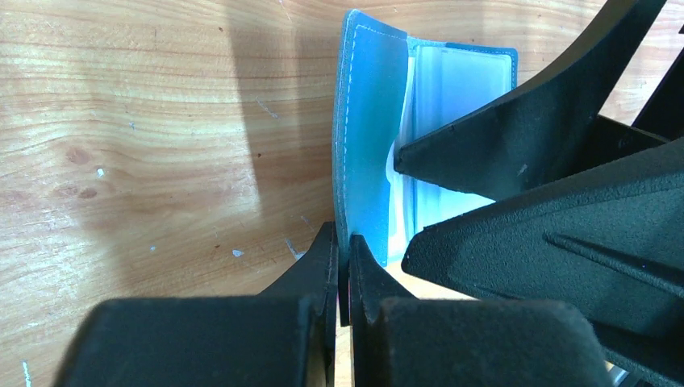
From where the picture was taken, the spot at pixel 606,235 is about 81 millimeters away.
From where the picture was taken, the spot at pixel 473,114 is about 147 millimeters away.
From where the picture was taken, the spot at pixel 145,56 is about 107 millimeters away.
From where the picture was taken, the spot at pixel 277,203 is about 138 millimeters away.
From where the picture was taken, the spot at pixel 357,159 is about 123 millimeters away.
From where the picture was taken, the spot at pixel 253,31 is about 124 millimeters away.
